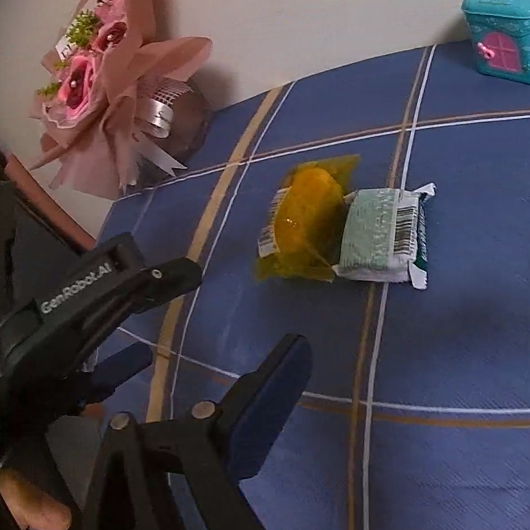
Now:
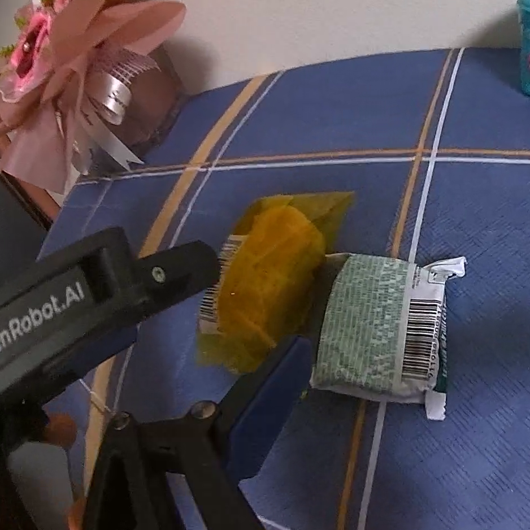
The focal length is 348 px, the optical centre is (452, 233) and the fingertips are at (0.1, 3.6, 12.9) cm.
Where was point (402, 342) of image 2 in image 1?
[393, 234]
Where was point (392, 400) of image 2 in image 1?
[390, 279]
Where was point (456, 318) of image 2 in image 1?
[430, 222]
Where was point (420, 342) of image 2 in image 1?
[404, 232]
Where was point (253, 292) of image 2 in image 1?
[297, 218]
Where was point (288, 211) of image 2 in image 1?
[315, 170]
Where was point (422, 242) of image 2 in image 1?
[408, 181]
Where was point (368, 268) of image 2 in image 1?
[370, 195]
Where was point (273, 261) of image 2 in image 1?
[309, 200]
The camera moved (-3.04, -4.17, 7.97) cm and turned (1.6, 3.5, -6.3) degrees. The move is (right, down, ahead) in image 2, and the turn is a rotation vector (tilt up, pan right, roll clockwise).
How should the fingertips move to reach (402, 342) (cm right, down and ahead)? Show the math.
Match in image 1: (393, 234)
Lens distortion: small
Corrected for the turn = (393, 234) rotated by (-1.6, -3.5, 6.3) degrees = (371, 236)
Parallax in y = 236 − 342 = -106 px
Pixels from centre = 236 − 233 = 3 px
Depth = (focal length × move down − pixels from centre × move ahead) ÷ parallax = (348 × (-4.17) − 3 × 7.97) ÷ (-106) = (-1451.16 − 23.91) ÷ (-106) = -1475.07 ÷ (-106) = 13.9 cm
Right of the camera ≈ -2.1 cm
Down from the camera ≈ 4.5 cm
From the fingertips = (right, down, depth) − fingertips = (-2.1, 4.5, 13.9) − (0.1, 3.6, 12.9) = (-2.2, 0.9, 1.0) cm
Between the fingers? maybe
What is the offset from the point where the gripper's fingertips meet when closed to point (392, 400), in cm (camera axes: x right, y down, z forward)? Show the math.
Match in image 1: (390, 279)
Lens distortion: too large to triangulate
Depth by eye ≈ 13.1 cm
Right of the camera ≈ -2.5 cm
Down from the camera ≈ 6.9 cm
From the fingertips = (right, down, depth) − fingertips = (-2.5, 6.9, 13.1) − (0.1, 3.6, 12.9) = (-2.6, 3.3, 0.2) cm
Between the fingers? no
